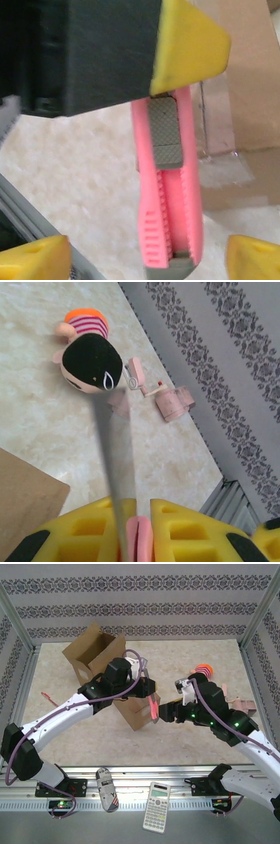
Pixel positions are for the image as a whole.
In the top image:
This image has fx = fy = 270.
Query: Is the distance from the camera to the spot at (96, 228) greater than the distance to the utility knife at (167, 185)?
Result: Yes.
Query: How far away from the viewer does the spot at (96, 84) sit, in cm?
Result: 9.8 cm.
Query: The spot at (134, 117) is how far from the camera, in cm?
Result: 12.5 cm.
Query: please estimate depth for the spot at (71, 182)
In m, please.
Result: 0.507 m.
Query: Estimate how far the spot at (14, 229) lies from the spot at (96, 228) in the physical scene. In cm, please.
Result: 19.3 cm.
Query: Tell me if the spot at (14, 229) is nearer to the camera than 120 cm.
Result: Yes.
